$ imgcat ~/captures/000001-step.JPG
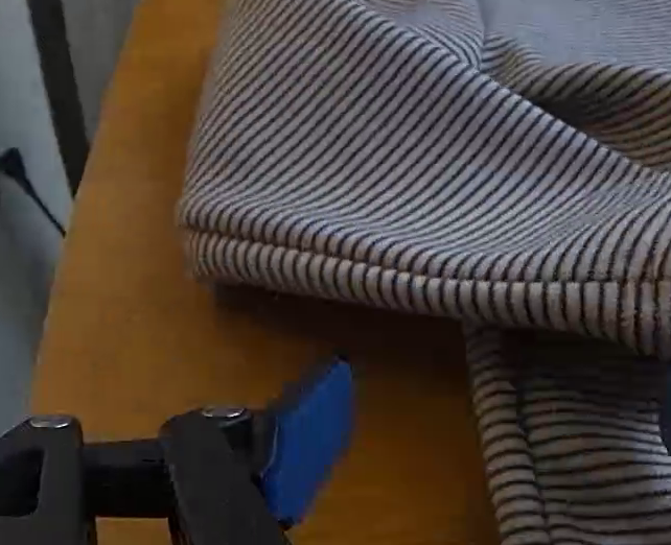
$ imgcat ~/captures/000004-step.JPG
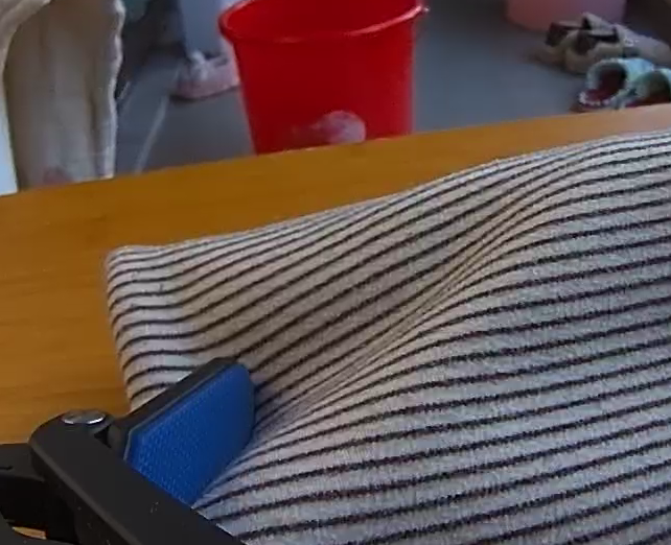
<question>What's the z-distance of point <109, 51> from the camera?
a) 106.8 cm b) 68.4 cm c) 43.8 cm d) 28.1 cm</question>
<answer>c</answer>
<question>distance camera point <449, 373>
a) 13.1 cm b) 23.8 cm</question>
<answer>a</answer>
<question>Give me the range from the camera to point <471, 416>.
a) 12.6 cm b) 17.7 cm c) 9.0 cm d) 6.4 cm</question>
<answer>a</answer>
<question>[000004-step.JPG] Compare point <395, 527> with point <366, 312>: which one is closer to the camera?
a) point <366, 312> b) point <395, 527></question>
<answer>b</answer>
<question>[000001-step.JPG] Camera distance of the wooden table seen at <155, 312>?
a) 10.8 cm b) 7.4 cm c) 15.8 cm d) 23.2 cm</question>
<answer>d</answer>
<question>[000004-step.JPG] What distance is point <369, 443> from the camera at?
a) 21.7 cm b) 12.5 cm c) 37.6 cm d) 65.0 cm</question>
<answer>b</answer>
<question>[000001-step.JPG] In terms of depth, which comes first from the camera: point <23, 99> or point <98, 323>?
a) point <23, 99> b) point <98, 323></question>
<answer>b</answer>
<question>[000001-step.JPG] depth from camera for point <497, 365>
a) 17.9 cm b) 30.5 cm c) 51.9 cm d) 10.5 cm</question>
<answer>a</answer>
